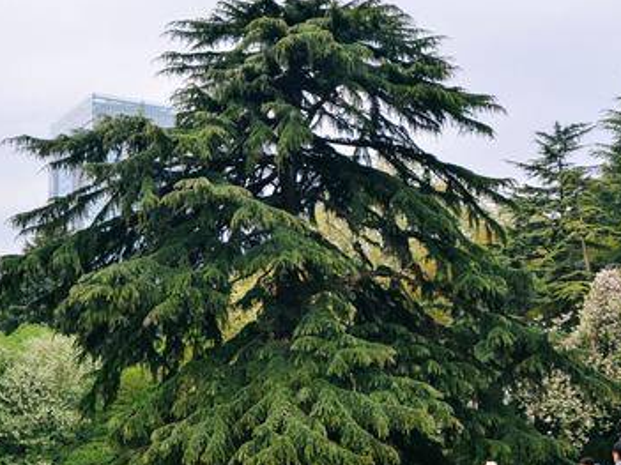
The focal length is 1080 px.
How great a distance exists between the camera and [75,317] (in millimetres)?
26046

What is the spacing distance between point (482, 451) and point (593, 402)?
209 inches

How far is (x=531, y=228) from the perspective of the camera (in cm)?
4904

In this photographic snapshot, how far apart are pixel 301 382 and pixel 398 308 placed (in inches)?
250

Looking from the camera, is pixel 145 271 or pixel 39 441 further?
pixel 39 441

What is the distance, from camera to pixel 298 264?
24.3 metres

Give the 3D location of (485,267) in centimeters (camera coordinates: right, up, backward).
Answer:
(454, -92, -2782)

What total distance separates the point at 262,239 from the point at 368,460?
668cm

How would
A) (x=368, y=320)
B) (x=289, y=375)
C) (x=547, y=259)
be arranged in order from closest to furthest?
(x=289, y=375)
(x=368, y=320)
(x=547, y=259)

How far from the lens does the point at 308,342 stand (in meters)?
24.0

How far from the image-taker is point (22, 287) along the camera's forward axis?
27.5 meters

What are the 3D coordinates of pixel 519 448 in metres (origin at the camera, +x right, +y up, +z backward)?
(5.19, -5.37, -26.69)

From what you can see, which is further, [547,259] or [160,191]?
[547,259]

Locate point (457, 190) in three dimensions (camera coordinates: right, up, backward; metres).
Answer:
(4.05, 1.17, -29.64)

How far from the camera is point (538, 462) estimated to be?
2655cm

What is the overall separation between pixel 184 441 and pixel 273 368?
253 centimetres

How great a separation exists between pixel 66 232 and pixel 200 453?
7.96 metres

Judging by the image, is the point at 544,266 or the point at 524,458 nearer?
the point at 524,458

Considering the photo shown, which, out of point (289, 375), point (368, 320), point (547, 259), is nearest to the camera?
point (289, 375)

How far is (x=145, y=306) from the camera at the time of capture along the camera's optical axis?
24727 millimetres

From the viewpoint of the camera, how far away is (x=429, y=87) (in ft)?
88.6

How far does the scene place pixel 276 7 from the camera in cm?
2913

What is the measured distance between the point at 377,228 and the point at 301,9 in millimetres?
6215
